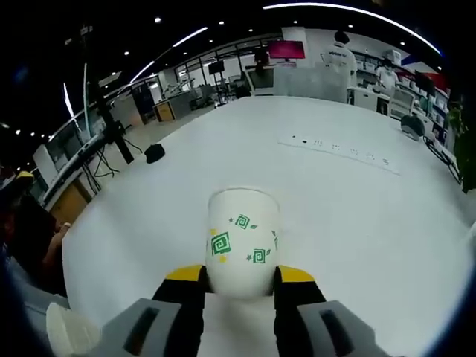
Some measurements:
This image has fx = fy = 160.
The true width of the paper cup is two inches.
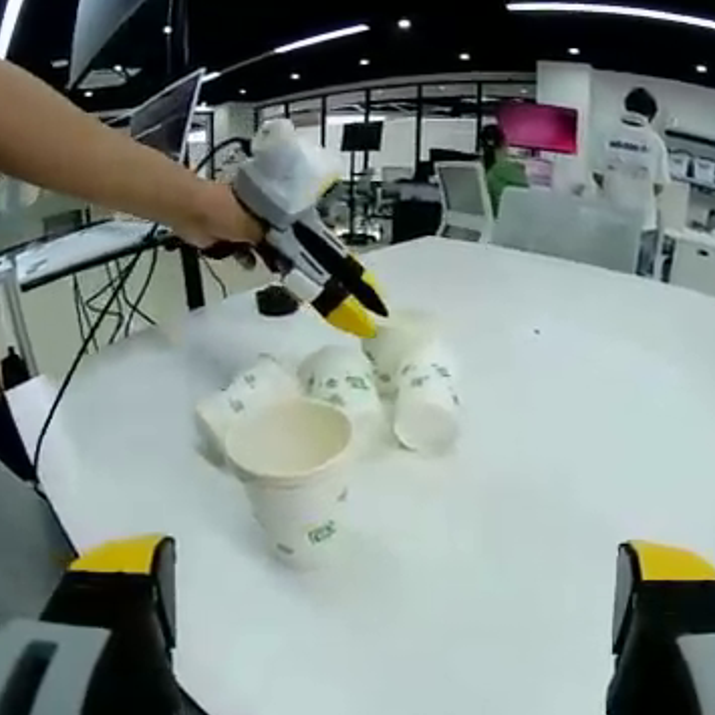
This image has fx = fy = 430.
The true width of the white paper cup at <427, 407> is two inches.
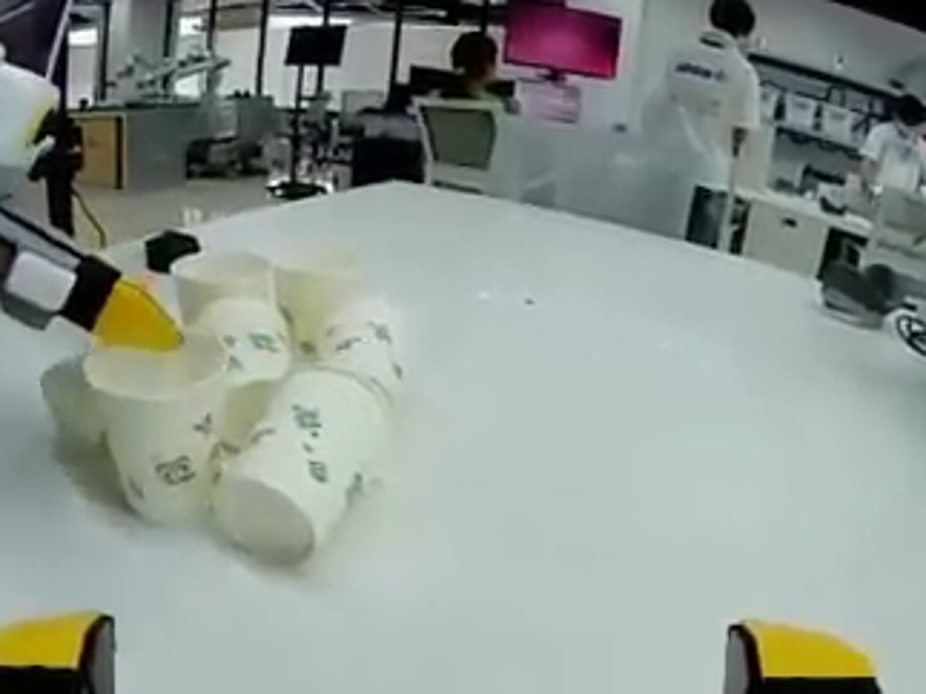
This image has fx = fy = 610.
The true width of the cup at <293, 480> is two inches.
